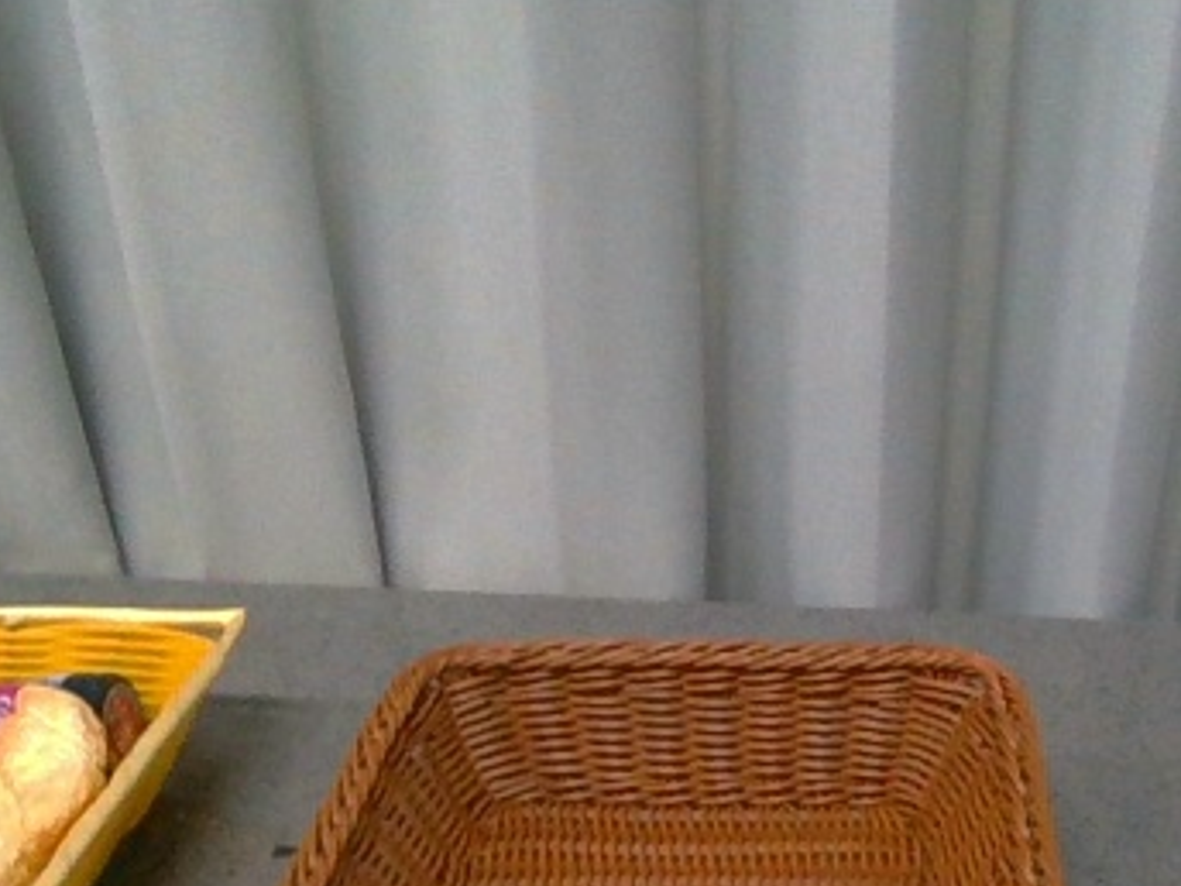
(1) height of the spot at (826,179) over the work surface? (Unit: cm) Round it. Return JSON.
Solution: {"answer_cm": 22}
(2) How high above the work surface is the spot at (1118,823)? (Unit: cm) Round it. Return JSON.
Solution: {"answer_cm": 0}
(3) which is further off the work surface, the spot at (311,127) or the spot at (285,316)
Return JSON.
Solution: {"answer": "spot at (311,127)"}
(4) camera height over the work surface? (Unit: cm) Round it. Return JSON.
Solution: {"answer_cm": 34}
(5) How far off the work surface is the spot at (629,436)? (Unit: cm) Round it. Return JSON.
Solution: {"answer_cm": 9}
